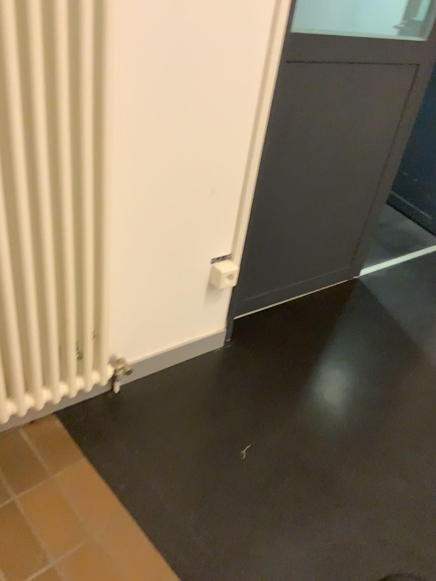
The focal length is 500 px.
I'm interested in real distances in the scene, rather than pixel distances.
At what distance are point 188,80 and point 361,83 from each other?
31.4 inches

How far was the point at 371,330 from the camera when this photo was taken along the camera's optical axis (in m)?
2.08

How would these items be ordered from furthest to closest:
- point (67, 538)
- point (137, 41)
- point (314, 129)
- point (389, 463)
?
point (314, 129) → point (389, 463) → point (67, 538) → point (137, 41)

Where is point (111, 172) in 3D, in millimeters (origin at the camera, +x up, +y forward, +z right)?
(279, 1174, -251)

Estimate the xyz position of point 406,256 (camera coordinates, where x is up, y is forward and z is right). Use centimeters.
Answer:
(18, 267, 100)

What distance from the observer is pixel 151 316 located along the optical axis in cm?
157

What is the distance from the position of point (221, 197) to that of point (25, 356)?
70 cm

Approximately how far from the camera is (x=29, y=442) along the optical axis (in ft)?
4.59

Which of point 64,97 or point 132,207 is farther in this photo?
point 132,207

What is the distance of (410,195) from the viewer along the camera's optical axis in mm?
3114

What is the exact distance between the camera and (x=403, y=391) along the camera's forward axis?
180 centimetres

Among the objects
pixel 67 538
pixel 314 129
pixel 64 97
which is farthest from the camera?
pixel 314 129

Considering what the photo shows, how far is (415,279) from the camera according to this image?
97.7 inches

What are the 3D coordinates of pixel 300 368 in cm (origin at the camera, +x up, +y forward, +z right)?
(-28, 182, 30)

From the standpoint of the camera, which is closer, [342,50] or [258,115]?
[258,115]

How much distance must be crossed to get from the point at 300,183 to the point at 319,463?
3.16 feet

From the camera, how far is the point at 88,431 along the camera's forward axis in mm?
1462

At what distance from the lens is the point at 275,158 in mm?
1661

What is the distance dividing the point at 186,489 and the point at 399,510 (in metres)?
0.59

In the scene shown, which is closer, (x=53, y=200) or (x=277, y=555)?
(x=53, y=200)

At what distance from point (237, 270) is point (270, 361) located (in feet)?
1.28

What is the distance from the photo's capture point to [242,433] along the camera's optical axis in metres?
1.53

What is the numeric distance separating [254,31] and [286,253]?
93 cm
